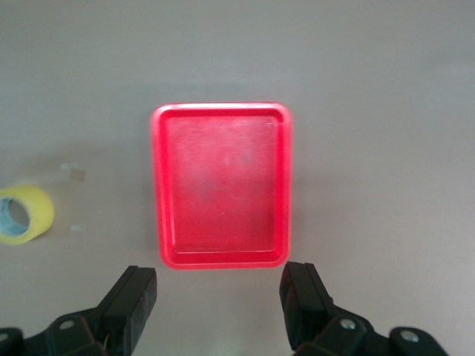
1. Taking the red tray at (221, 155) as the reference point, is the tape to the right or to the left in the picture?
Left.
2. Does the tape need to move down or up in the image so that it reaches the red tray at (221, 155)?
Up.
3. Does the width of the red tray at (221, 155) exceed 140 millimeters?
Yep.
